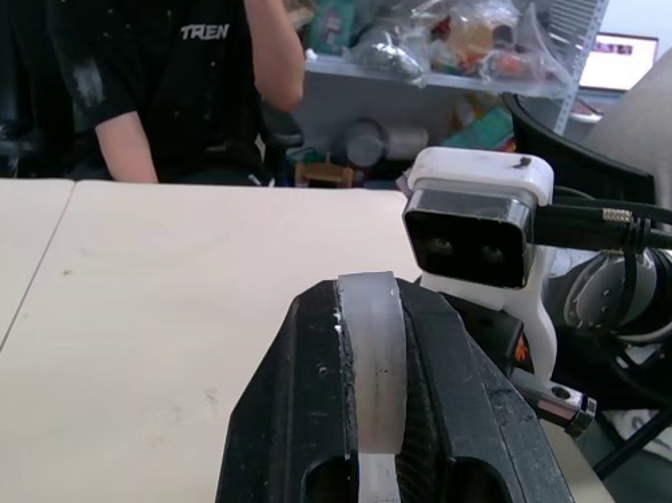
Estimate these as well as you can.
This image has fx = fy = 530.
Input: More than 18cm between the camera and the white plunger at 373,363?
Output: No
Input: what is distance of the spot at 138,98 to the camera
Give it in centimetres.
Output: 85.8cm
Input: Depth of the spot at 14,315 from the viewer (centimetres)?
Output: 36.7cm
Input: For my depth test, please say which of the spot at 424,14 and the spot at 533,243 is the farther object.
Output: The spot at 424,14
